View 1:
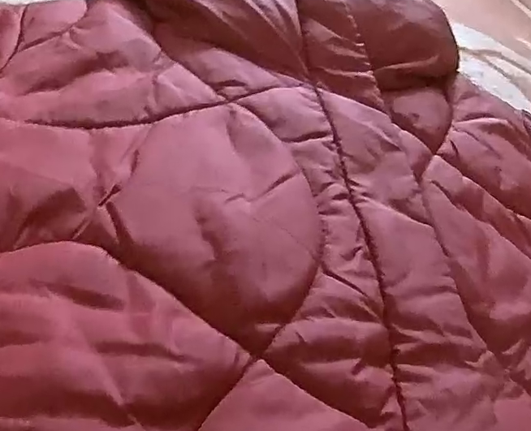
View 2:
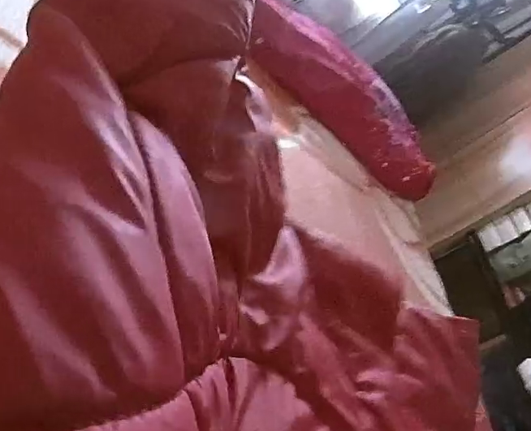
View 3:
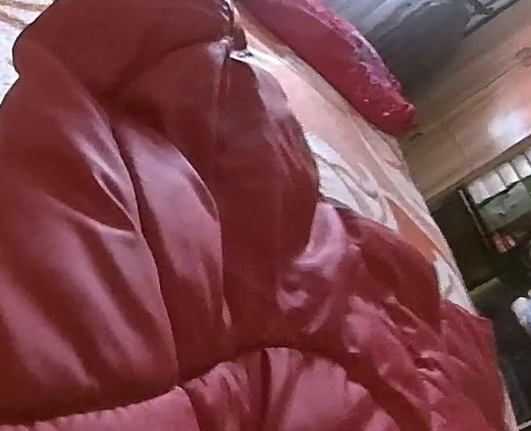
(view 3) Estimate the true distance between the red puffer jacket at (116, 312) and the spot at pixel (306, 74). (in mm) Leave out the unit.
1023
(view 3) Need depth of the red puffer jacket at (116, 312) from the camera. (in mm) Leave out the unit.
87
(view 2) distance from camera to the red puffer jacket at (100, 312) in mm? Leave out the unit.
74
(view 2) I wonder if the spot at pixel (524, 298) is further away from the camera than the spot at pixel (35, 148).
yes
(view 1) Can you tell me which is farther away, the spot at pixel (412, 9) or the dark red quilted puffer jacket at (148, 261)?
spot at pixel (412, 9)
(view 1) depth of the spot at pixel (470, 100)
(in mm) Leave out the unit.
330
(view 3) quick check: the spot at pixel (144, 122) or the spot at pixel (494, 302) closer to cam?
spot at pixel (144, 122)
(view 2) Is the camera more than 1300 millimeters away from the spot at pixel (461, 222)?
yes
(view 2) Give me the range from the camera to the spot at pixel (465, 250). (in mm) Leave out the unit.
2105
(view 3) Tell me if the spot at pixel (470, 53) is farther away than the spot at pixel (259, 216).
yes
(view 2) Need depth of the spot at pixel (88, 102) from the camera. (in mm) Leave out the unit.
93
